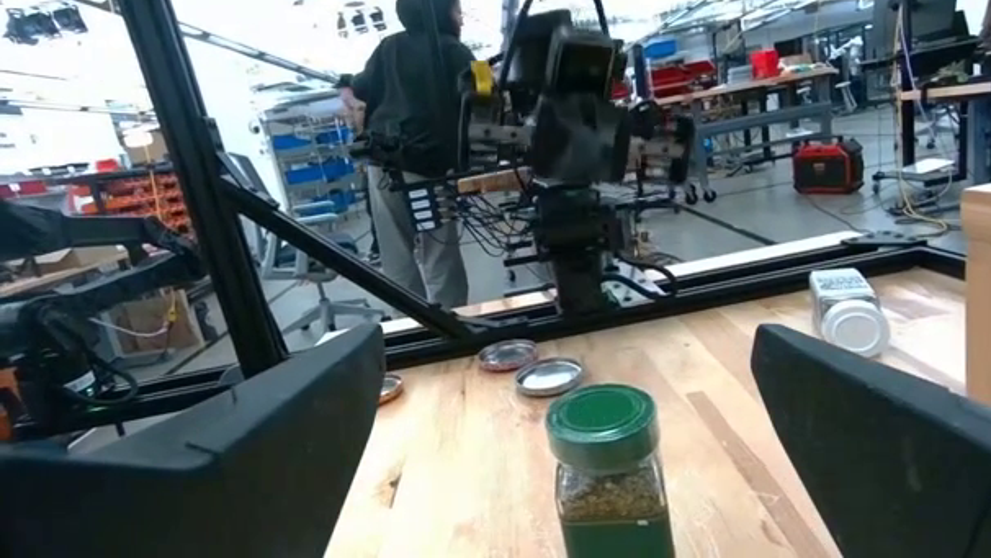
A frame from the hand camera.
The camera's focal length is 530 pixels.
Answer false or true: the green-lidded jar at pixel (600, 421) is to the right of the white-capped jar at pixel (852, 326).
false
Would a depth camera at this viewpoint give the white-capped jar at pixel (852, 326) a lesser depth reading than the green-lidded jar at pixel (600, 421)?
no
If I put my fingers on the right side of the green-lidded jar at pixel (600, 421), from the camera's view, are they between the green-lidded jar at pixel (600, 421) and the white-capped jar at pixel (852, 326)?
yes
